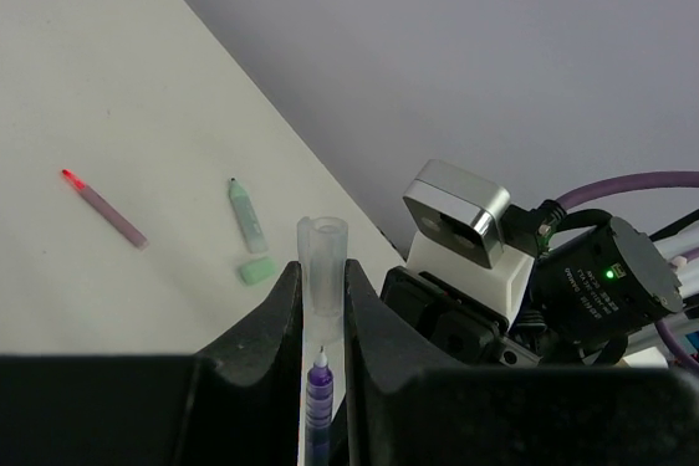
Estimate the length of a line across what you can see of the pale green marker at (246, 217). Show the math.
Actual size ≈ 10.0 cm
Endpoints: (232, 179), (260, 253)
Size in pixels = √((260 - 232)² + (253 - 179)²) = 79 px
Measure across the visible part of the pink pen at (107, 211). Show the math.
Actual size ≈ 10.3 cm
Endpoints: (62, 171), (144, 245)
Size in pixels = √((144 - 62)² + (245 - 171)²) = 110 px
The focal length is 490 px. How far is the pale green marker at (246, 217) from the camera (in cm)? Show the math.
Distance = focal length · actual size / size in pixels = 490 · 10.0 / 79 = 62.0 cm
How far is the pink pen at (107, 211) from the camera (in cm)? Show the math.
Distance = focal length · actual size / size in pixels = 490 · 10.3 / 110 = 45.9 cm
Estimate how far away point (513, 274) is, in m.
0.216
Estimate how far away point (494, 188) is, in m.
0.200
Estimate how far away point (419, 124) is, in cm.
76.9
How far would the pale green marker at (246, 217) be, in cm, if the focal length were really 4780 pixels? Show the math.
Distance = focal length · actual size / size in pixels = 4780 · 10.0 / 79 = 605.1 cm
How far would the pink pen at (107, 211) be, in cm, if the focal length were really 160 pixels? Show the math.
Distance = focal length · actual size / size in pixels = 160 · 10.3 / 110 = 15.0 cm
